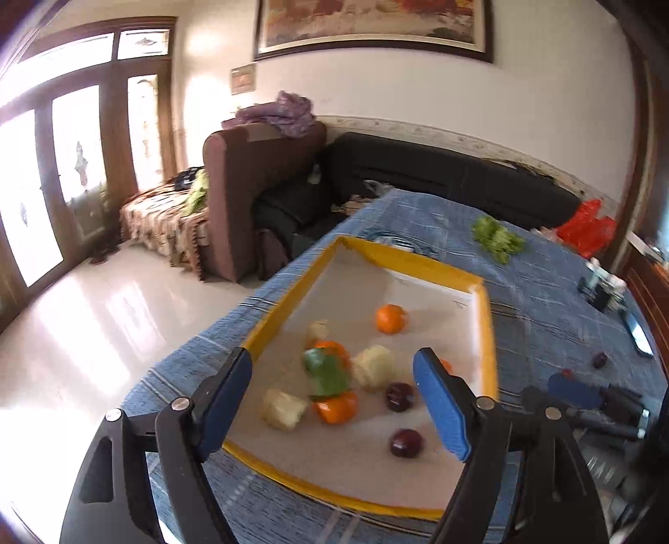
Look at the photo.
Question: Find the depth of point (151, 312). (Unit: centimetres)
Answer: 132.4cm

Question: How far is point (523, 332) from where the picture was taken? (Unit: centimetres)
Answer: 29.6cm

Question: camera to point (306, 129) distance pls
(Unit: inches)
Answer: 50.1in

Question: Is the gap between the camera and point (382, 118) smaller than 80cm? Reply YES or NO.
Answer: NO

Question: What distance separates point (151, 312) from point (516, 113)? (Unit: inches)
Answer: 105.7in

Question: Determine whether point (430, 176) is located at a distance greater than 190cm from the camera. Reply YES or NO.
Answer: NO

